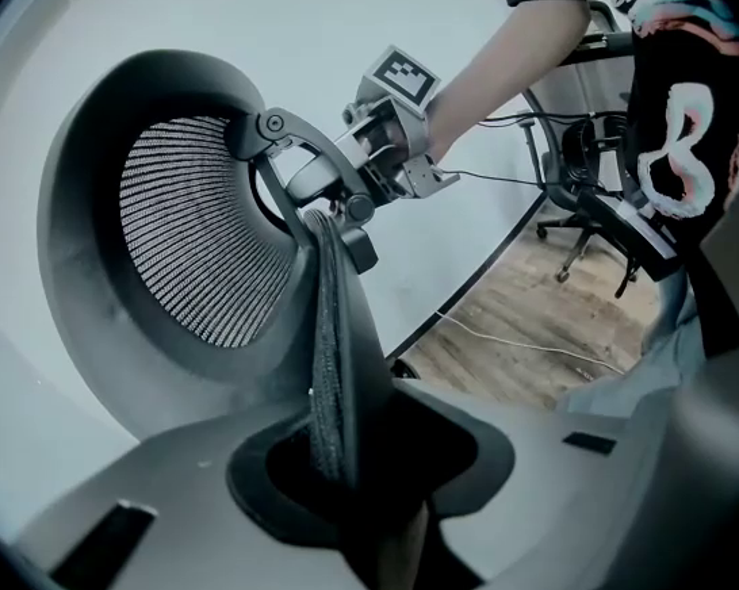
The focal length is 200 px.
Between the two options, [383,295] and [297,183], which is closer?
[297,183]

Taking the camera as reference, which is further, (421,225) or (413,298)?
(413,298)

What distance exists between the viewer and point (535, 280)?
94.2 centimetres

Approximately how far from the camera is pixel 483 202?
969 mm

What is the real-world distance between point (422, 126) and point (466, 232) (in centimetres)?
98.5

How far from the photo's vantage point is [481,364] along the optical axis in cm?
88.7

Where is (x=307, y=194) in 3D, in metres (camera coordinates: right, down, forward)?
(-0.055, -0.090, 0.165)

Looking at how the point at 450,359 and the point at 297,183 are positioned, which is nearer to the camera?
the point at 297,183

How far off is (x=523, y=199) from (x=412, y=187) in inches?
54.94

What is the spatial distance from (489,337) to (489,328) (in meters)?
0.055

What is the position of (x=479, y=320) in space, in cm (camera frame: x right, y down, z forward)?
(59.4, 13.9, 102.6)

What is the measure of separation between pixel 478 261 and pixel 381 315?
672 millimetres

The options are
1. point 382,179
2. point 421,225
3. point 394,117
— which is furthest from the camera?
point 421,225

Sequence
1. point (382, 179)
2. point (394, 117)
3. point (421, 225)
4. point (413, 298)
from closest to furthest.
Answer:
point (394, 117) → point (382, 179) → point (421, 225) → point (413, 298)

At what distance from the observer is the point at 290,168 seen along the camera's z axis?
588mm

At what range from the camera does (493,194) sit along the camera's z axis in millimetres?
972

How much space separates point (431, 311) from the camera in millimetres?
1135

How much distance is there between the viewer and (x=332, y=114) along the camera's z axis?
1.825 ft

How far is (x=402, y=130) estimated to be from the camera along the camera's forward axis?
155mm

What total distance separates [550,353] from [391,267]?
2.686 feet

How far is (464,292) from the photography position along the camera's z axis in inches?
46.09

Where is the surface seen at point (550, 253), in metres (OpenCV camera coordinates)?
(1.060, -0.230, 0.959)

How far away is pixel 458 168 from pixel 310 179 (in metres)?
0.973
